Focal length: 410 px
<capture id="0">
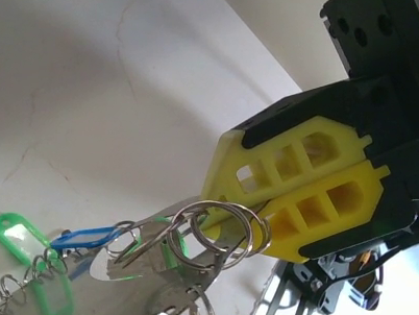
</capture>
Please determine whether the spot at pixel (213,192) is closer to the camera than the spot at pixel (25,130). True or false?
True.
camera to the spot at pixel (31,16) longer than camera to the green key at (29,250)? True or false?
True.
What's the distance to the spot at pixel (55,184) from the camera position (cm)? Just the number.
30.2
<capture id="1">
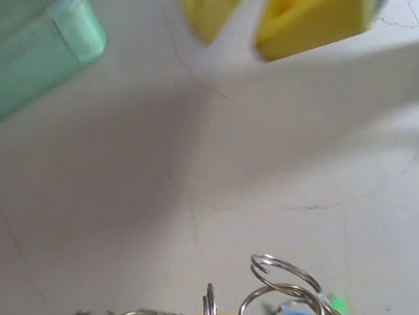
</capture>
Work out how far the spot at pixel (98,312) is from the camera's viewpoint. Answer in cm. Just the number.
34.5
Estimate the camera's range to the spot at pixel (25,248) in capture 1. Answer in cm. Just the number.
39.1
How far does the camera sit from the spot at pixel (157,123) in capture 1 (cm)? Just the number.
44.2
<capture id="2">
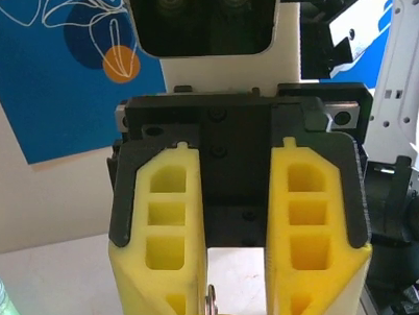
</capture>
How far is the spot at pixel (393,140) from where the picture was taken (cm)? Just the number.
37.9
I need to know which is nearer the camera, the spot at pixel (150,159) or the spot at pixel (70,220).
spot at pixel (150,159)
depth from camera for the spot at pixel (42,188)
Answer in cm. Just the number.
77.4
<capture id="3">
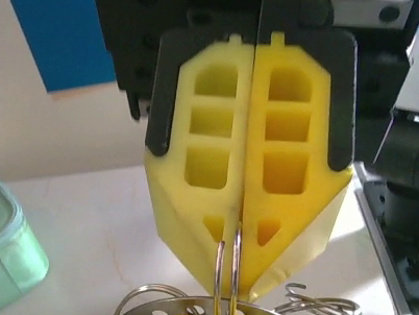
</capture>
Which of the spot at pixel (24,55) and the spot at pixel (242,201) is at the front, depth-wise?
spot at pixel (242,201)
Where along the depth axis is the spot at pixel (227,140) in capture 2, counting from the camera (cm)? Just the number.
14.7
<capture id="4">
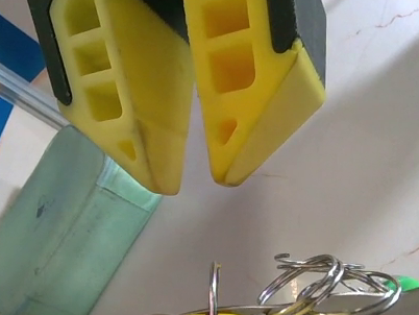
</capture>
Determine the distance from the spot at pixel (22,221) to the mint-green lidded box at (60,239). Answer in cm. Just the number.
14.2
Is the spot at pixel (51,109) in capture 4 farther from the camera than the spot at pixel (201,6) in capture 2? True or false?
True.
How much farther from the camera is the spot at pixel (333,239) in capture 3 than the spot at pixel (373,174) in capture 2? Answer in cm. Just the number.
7.6
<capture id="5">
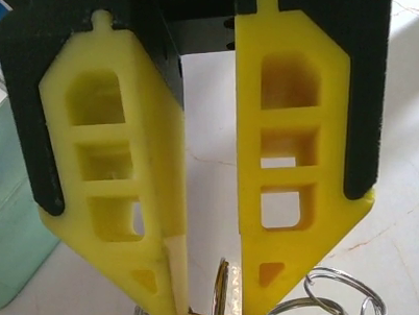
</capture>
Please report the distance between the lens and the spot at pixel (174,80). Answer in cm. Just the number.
11.6
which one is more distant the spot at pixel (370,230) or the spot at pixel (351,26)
spot at pixel (370,230)
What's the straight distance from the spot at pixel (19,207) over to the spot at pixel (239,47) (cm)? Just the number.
44.7
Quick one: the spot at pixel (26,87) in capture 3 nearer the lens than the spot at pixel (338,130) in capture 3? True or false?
False.
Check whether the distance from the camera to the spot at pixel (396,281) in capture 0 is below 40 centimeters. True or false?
False.
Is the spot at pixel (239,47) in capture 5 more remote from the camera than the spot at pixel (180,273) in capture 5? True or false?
False.
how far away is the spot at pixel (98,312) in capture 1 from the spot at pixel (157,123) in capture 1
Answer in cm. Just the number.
20.0
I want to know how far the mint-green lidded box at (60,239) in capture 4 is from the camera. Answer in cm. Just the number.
47.2
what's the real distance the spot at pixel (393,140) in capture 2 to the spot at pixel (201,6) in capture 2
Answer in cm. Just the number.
31.1
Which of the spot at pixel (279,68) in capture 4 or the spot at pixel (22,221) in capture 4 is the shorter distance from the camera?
spot at pixel (279,68) in capture 4
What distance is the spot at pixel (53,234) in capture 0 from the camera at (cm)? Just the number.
28.1
